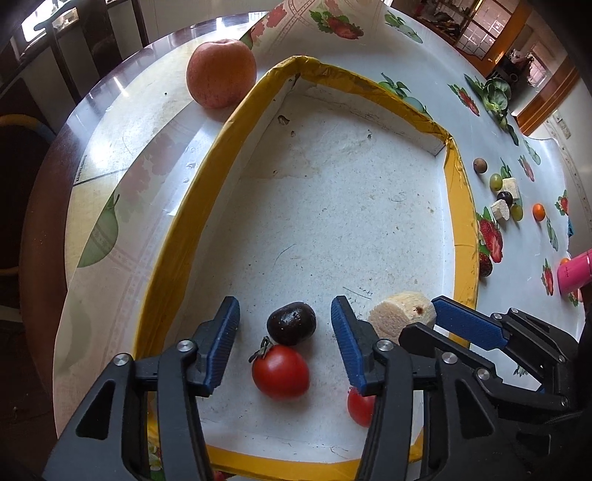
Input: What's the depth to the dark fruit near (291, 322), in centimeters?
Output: Approximately 11.3 centimeters.
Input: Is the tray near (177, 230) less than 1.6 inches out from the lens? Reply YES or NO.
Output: NO.
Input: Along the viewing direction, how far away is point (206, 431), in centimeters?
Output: Approximately 9.8 centimeters.
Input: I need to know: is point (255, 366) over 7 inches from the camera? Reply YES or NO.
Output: NO.
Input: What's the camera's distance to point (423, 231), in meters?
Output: Approximately 0.169 meters.
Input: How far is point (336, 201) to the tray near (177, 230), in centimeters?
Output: Approximately 11.3 centimeters.
